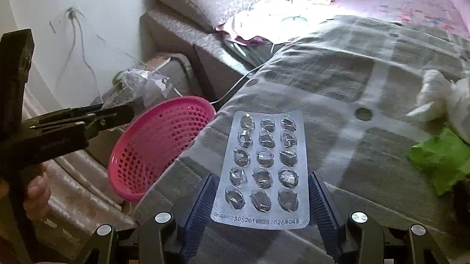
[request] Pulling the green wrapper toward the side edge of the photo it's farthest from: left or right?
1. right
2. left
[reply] 2
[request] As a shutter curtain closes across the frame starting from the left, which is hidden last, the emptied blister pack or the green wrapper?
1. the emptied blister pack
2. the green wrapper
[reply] 2
